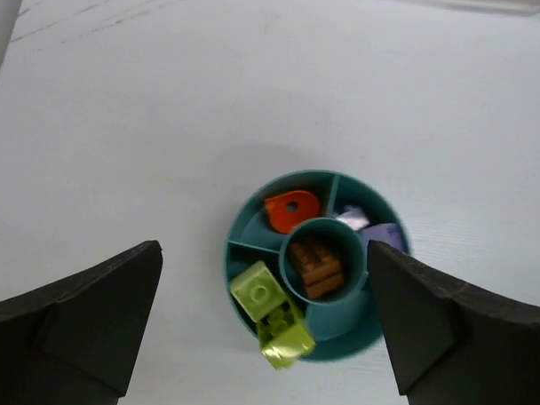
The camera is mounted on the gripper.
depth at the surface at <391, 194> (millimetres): 378
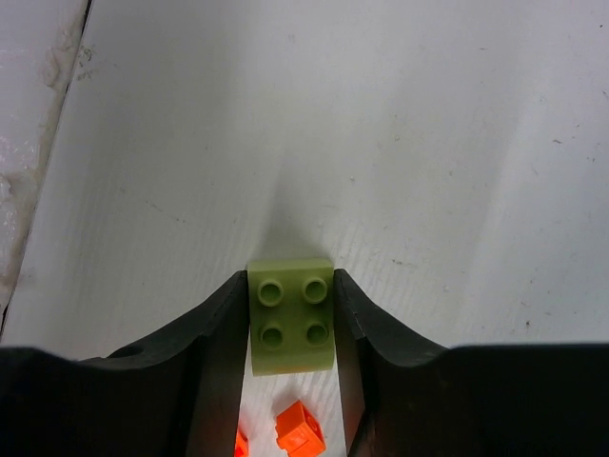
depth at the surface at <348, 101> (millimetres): 152
